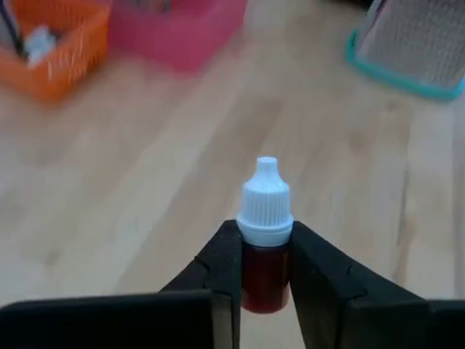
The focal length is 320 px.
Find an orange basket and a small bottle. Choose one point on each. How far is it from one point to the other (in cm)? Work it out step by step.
Orange basket: pixel (75, 18), depth ≈ 33.5 cm
Small bottle: pixel (264, 219), depth ≈ 9.1 cm
Offset across the image ≈ 25.8 cm
Depth offset = 33.5 - 9.1 = 24.4 cm
Distance = √(offset across the image² + depth offset²) = √(25.8² + 24.4²) = 35.5 cm
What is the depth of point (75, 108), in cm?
31.1
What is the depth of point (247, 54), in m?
0.40
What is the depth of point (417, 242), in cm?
26.5
